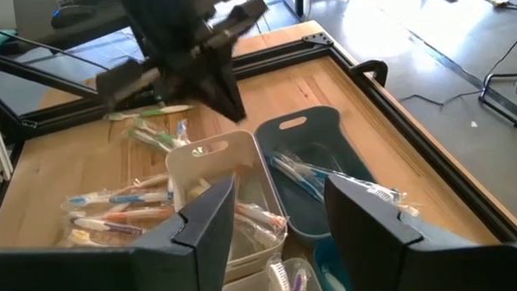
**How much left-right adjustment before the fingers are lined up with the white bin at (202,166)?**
left: 0.102 m

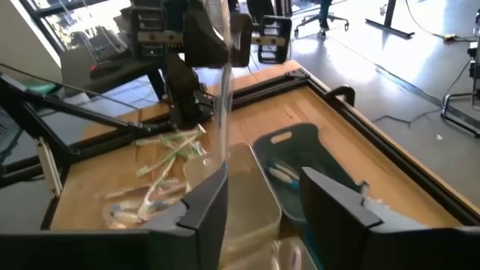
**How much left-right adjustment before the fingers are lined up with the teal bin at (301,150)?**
right: 0.112 m

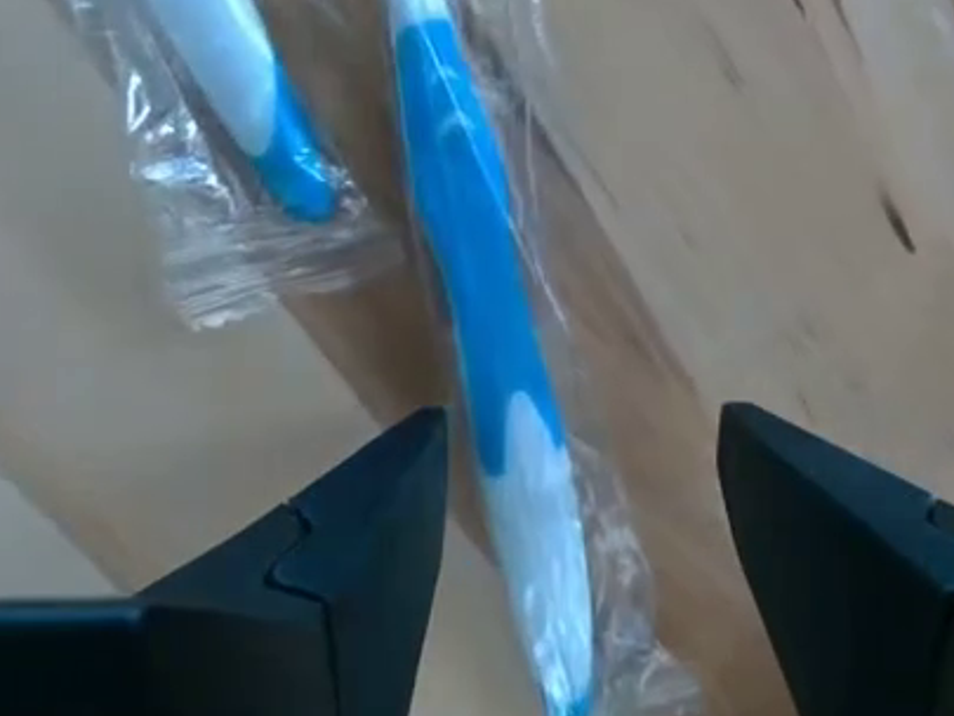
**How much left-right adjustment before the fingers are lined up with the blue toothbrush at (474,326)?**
left: 0.017 m

